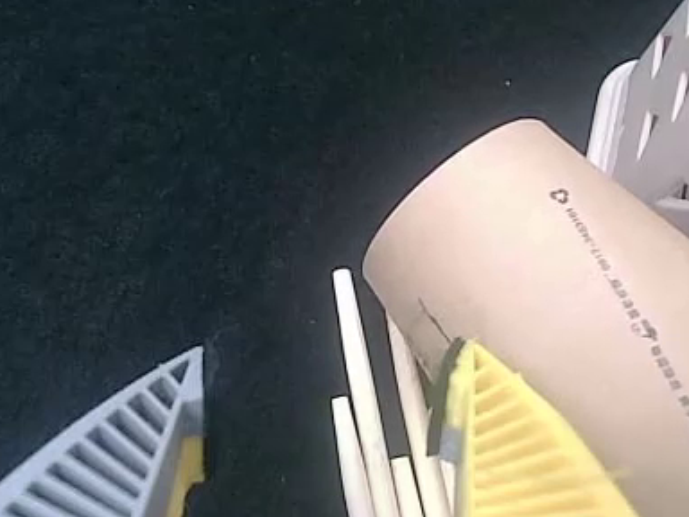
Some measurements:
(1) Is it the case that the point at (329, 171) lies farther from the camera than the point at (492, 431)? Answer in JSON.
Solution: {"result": true}
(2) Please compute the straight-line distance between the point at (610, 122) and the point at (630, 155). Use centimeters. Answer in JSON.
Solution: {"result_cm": 2.6}
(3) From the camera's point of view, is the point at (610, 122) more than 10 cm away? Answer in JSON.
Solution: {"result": true}
